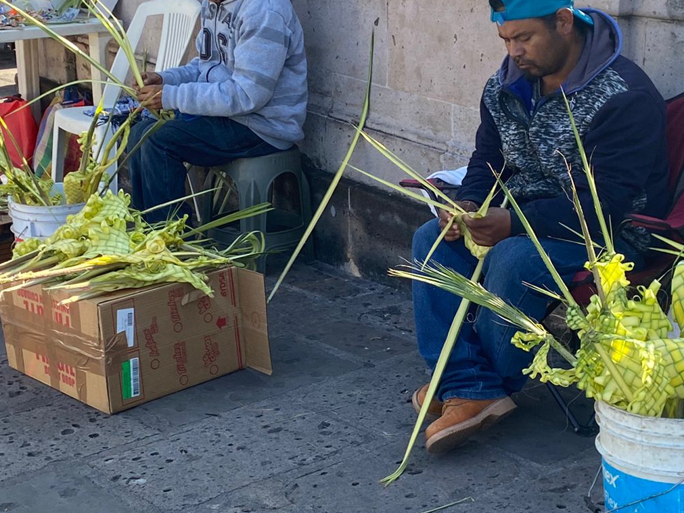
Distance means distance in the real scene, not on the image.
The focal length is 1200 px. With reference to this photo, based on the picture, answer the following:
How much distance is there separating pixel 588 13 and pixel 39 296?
196cm

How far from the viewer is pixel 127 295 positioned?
3.78 meters

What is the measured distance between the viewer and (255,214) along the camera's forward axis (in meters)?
4.72

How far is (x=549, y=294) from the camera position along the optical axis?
9.51 feet

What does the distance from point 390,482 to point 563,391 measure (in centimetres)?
82

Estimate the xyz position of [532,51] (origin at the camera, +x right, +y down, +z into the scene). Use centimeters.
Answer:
(55, -59, 343)

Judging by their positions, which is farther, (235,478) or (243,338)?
(243,338)

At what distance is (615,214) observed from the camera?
3358 mm

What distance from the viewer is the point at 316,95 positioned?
527 centimetres

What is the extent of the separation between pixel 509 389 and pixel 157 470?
106cm

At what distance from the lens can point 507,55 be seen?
392cm

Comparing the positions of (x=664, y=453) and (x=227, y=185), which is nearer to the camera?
(x=664, y=453)

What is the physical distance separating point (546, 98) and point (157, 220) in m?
1.96

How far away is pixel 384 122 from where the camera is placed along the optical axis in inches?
194

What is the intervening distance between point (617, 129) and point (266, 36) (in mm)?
1810

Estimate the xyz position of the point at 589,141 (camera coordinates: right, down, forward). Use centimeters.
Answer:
(71, -33, 341)

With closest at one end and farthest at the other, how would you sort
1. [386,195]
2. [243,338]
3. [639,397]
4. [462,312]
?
1. [639,397]
2. [462,312]
3. [243,338]
4. [386,195]

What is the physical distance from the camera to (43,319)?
396cm

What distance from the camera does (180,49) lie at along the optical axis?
18.6ft

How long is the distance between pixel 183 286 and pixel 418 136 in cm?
134

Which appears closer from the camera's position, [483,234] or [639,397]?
[639,397]

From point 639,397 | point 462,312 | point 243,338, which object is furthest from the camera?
point 243,338

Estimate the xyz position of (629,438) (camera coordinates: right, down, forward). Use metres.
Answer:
(0.62, 0.39, 2.59)
